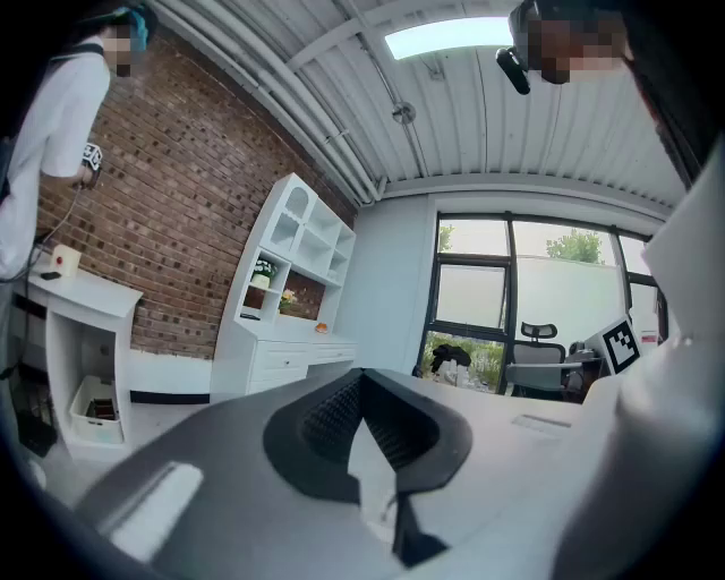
Please tell me whether the desk at <282, 354> or the surface at <420, 153> is farther from the camera. Answer: surface at <420, 153>
how far the surface at <418, 263> from the desk at <282, 354>
(Unit: m) Number only. Answer: 1.60
Between the surface at <444, 279> and the surface at <255, 178>, what's the distance (m)? Number only. Answer: 2.27
I need to know if the surface at <330, 232> is closer than 4.3 meters to the camera. Yes or no? Answer: yes
From this vantage point, how far off is the surface at <411, 211> (m)? Number only. Answer: 2.12
Estimate the distance between the camera and the surface at <480, 178>. (Unit: m) Number only. Answer: 1.63
Depth estimate for the surface at <418, 263>, please. (Unit: m) Number only. Answer: 1.86
